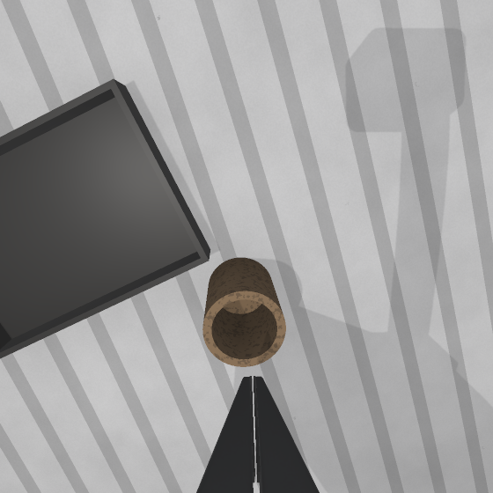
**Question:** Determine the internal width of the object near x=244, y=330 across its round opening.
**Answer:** 2.8 cm

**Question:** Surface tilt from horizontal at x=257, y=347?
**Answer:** 90°

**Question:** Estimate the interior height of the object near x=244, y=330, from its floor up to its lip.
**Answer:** 4.6 cm

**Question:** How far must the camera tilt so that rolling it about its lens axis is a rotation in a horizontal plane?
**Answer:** 15°

